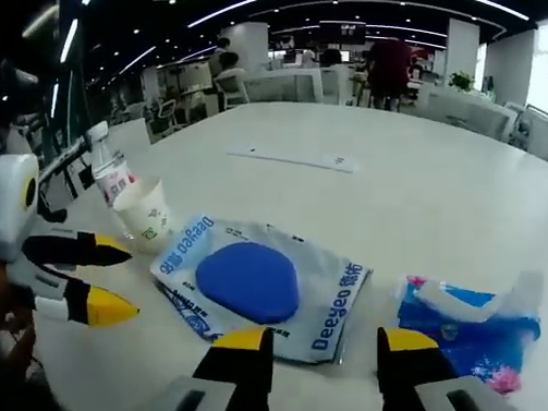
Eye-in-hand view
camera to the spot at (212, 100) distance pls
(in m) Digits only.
3.537
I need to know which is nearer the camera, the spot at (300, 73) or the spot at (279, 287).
spot at (279, 287)
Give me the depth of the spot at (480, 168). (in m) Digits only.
0.376
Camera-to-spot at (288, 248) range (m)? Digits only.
0.249
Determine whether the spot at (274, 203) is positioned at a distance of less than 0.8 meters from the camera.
yes
